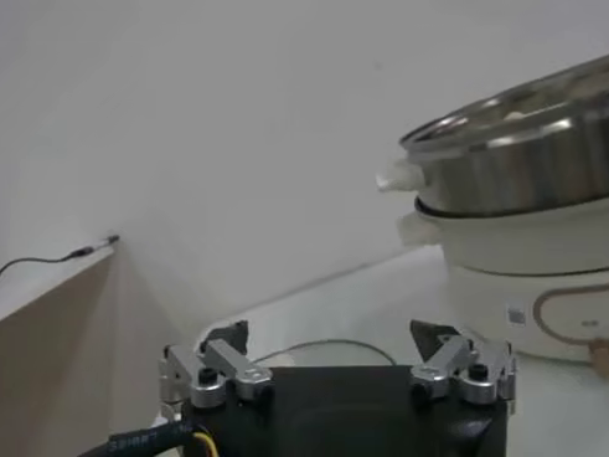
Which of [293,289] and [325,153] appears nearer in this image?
[325,153]

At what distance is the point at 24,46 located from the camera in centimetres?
69.7

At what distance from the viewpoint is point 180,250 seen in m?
0.767

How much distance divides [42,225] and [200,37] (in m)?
0.456

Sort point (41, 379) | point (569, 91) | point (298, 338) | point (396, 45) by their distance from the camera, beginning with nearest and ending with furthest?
1. point (569, 91)
2. point (298, 338)
3. point (396, 45)
4. point (41, 379)

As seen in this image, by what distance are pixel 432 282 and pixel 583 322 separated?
288mm

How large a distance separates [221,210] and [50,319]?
423 millimetres

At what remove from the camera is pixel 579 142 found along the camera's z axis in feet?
0.896

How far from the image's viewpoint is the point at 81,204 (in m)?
0.756

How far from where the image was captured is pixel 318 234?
0.748 m

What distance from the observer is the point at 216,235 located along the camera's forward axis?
2.484 ft

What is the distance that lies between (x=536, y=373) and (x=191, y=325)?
623 millimetres

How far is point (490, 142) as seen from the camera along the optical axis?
1.000 ft

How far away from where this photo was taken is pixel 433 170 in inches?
14.44

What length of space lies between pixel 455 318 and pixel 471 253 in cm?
14.8

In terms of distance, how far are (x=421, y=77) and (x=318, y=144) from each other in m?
0.202

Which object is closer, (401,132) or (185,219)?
(401,132)

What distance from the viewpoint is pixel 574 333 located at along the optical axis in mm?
319

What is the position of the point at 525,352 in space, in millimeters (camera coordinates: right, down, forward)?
(198, 110, 359)

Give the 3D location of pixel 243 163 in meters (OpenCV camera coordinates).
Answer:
(-0.107, -0.115, 0.723)

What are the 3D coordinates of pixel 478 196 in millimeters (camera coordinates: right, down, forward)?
(143, -26, 334)

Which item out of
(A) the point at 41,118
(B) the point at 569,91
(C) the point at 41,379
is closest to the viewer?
(B) the point at 569,91

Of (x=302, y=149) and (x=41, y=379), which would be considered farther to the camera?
(x=41, y=379)
